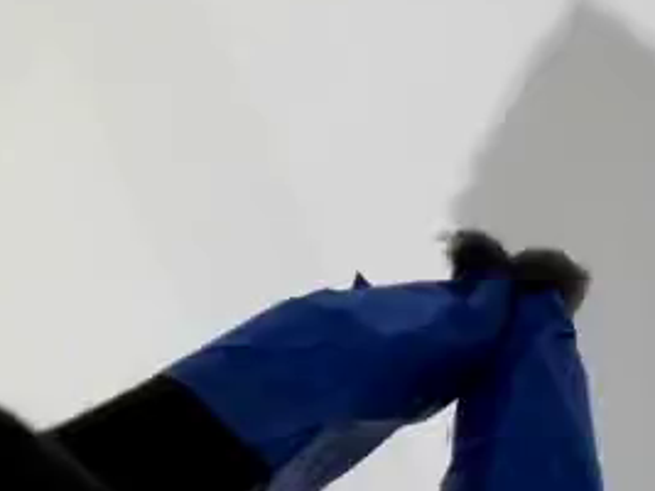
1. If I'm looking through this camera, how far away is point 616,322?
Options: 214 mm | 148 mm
214 mm
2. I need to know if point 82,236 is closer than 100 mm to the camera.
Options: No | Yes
No
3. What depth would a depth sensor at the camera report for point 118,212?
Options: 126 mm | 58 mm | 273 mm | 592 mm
273 mm
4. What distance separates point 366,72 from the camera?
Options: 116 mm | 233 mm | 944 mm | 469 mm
233 mm
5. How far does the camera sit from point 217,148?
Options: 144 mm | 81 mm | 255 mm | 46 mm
255 mm
